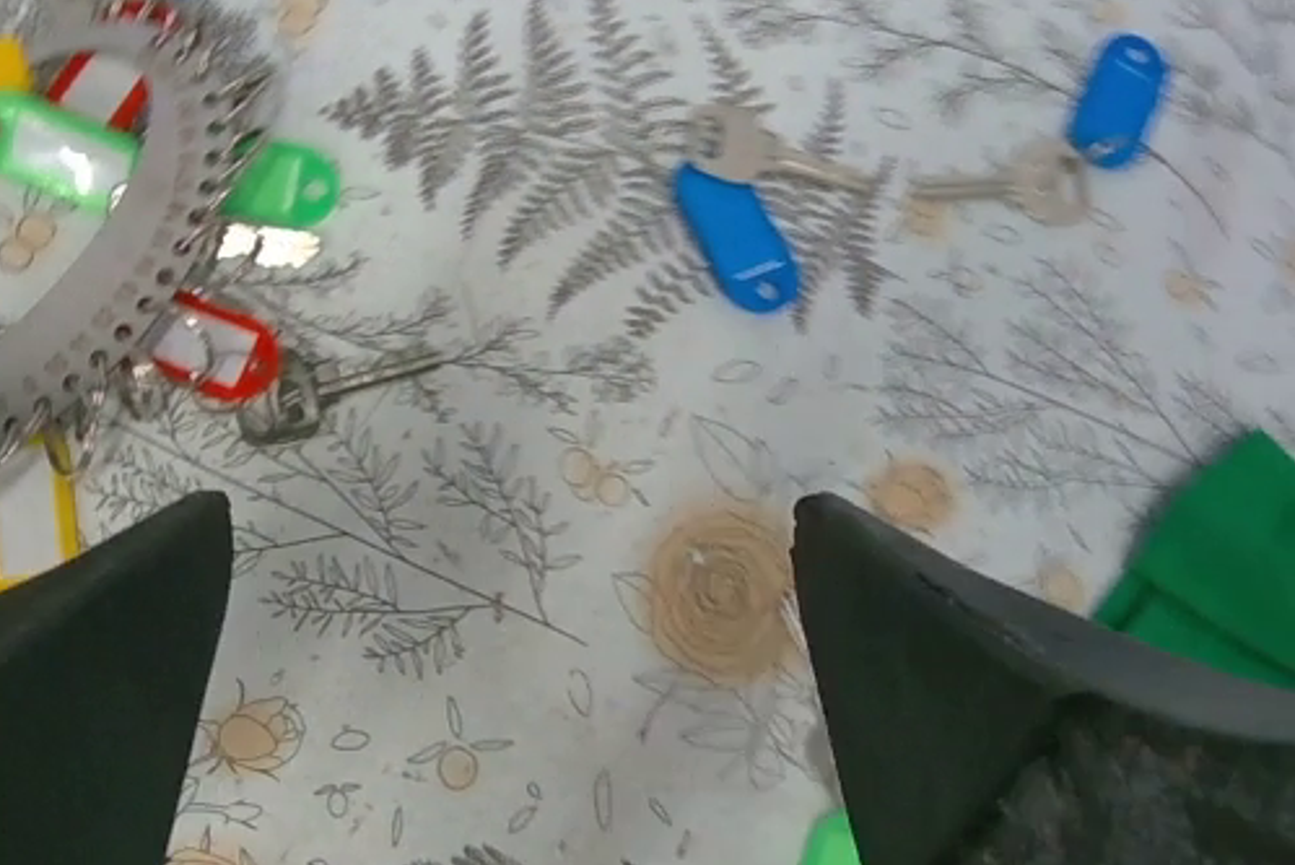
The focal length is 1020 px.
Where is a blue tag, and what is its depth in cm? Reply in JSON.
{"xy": [1119, 97], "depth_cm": 29.3}
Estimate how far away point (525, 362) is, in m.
0.259
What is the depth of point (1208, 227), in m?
0.289
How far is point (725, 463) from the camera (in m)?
0.258
